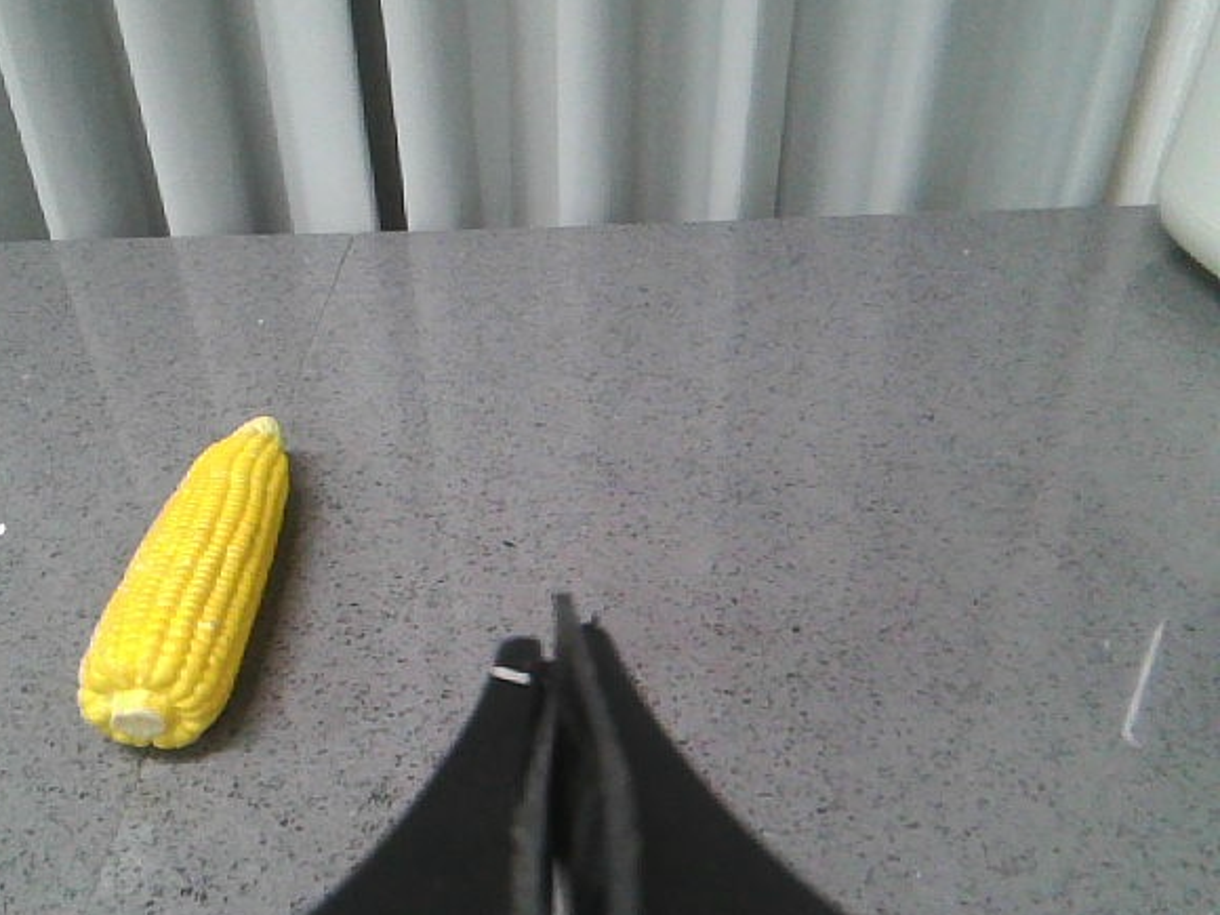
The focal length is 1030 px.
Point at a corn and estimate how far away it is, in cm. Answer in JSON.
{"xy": [171, 634], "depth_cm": 34.7}
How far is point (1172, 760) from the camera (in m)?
0.346
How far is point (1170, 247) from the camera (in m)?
0.683
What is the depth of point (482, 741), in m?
0.089
